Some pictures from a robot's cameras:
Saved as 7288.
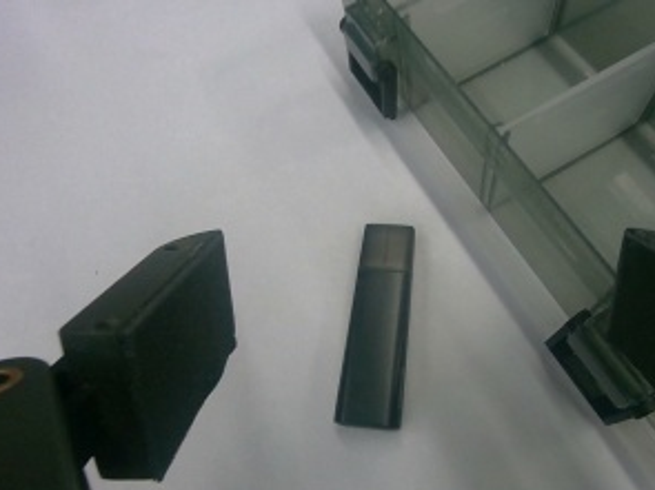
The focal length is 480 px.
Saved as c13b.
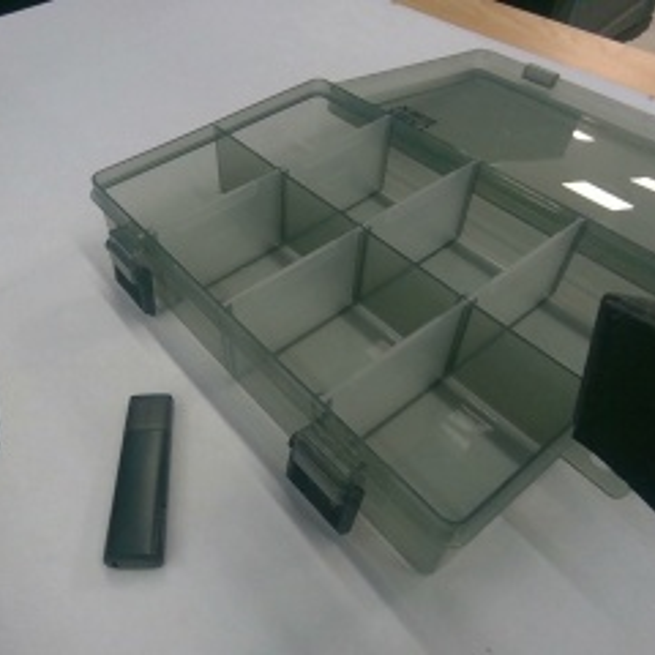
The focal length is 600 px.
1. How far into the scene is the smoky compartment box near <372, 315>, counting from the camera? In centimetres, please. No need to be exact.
24 centimeters
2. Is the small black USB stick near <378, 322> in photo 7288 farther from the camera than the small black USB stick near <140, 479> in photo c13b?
no
